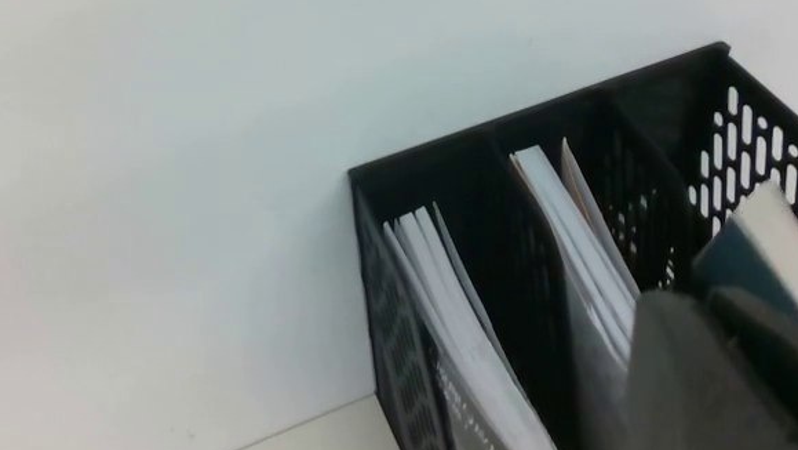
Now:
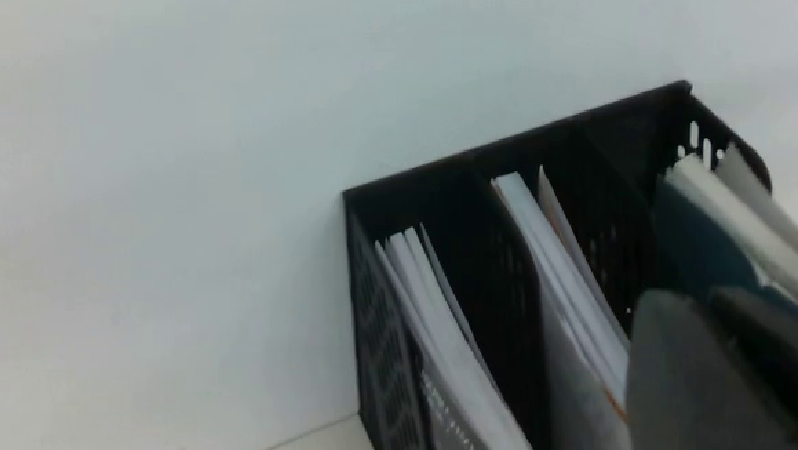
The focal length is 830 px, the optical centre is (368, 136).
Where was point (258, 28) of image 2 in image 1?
out of view
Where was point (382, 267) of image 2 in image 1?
[392, 251]
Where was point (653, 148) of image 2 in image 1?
[687, 114]
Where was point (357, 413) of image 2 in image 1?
[373, 393]
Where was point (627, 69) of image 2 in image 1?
[659, 30]
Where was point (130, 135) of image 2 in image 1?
[112, 116]
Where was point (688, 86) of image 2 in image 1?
[726, 47]
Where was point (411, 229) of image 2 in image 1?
[422, 209]
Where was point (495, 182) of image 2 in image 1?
[514, 157]
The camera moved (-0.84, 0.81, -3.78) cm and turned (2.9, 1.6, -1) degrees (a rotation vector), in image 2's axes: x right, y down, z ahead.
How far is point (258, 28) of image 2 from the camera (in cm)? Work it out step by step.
Match in image 1: out of view, so can't triangulate
Depth ≈ 40.1 cm
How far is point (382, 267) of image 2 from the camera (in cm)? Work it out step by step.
Match in image 1: (392, 251)
Lens distortion: small
Without the rotation = (392, 251) rotated by (-2.9, -1.6, 1) degrees = (367, 294)
Parallax in y = 294 - 267 = 27 px
Pixels from centre = 294 - 136 = 158 px
Depth = (focal length · move down - pixels from centre · move ahead) / parallax = (830 · 0.81 - 158 · (-3.78)) / 27 = (672.3 - (-597.24)) / 27 = 1269.54 / 27 = 47.0 cm
